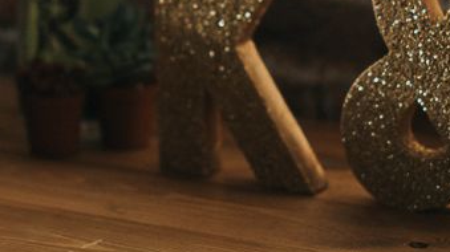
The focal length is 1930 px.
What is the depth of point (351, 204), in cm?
132.2
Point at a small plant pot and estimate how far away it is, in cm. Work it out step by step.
Position in the image: (51, 109)
Edge pixels: (44, 64), (59, 157)
Apparent size = sqrt((59 - 44)**2 + (157 - 64)**2) = 94 px
Actual size ~ 6.8 cm
Distance from the camera = focal length * actual size / apparent size = 1930 * 6.8 / 94 = 139.6 cm
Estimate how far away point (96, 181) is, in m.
1.359
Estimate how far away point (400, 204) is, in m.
1.312
